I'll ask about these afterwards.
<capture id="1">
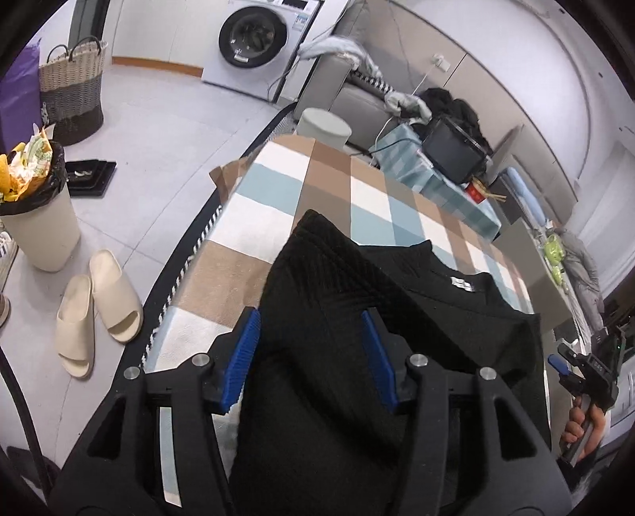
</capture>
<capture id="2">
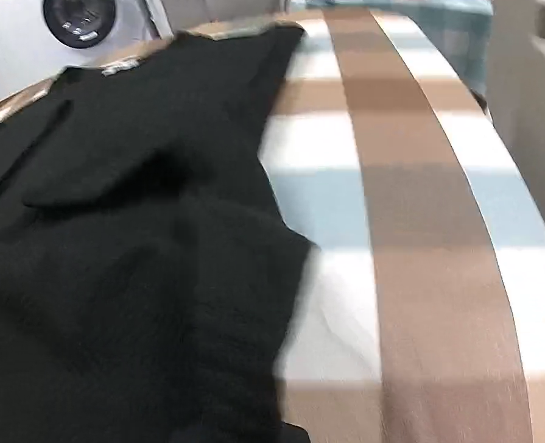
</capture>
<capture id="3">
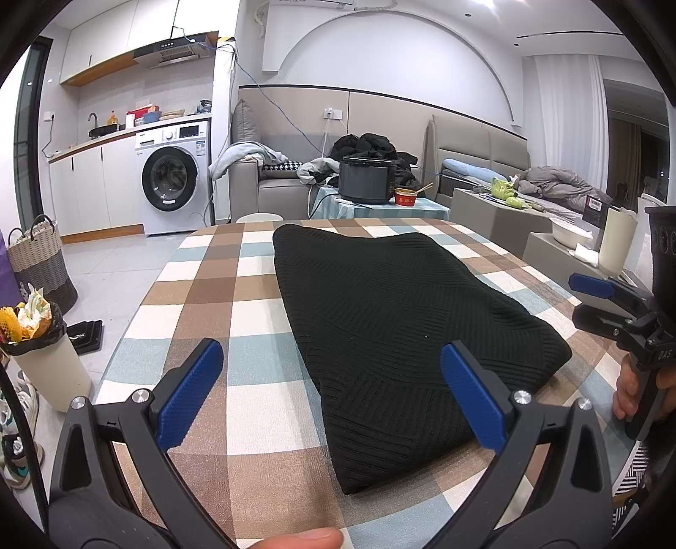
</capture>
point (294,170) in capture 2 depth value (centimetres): 25.5
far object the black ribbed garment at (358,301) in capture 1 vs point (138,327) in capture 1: point (138,327) in capture 1
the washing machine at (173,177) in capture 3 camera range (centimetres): 185.0
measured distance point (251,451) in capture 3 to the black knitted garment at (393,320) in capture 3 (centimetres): 17.7
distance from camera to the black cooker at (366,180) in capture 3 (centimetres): 128.0
